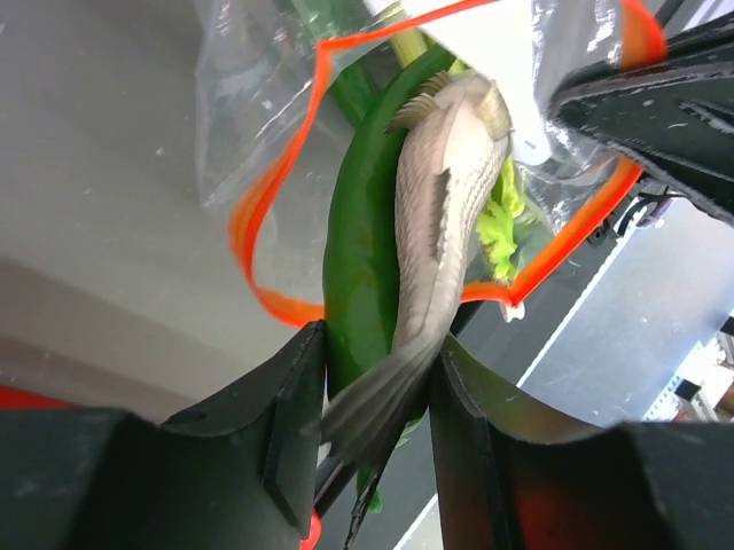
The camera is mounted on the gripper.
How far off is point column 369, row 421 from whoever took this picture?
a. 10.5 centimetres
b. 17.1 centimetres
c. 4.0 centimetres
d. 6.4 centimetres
a.
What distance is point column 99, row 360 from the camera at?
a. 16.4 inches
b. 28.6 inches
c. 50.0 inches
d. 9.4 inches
d.
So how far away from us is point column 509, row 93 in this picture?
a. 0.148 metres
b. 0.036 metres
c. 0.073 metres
a.
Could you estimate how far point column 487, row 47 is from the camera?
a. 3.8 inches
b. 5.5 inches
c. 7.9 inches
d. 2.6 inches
b.
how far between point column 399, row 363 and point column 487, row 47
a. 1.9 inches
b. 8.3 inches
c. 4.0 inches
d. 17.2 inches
c.
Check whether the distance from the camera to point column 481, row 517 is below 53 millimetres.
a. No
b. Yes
a.
